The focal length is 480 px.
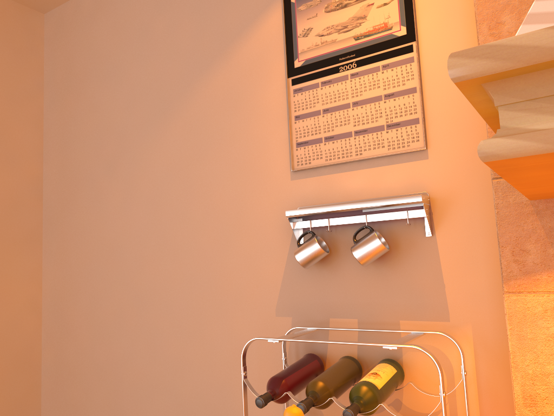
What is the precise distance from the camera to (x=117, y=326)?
1.89m

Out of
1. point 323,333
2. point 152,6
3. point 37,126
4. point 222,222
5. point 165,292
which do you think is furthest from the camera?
point 37,126

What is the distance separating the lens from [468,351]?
1.18 metres

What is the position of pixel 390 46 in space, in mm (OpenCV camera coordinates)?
(320, -452, 1349)

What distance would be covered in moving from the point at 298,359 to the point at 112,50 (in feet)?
4.84

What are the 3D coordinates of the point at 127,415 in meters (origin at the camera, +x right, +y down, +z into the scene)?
(-0.57, 0.79, 1.83)

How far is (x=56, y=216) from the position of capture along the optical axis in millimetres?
2167

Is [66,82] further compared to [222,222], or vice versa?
[66,82]

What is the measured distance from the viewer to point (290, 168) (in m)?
1.50

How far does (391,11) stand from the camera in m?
1.35

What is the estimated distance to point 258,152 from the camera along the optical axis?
1.58m

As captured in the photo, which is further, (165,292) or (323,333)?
(165,292)

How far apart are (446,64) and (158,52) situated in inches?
44.0

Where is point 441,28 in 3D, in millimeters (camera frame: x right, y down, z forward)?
(439, -476, 1277)

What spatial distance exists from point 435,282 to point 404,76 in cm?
56

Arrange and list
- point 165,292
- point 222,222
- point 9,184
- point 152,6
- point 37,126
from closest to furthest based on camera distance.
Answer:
point 222,222
point 165,292
point 152,6
point 9,184
point 37,126

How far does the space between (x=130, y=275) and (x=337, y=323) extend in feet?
2.95

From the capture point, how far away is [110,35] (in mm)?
2047

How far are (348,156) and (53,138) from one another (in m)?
1.51

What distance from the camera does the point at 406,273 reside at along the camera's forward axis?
4.21 ft

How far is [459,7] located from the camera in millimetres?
1255

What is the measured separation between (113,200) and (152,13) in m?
0.76
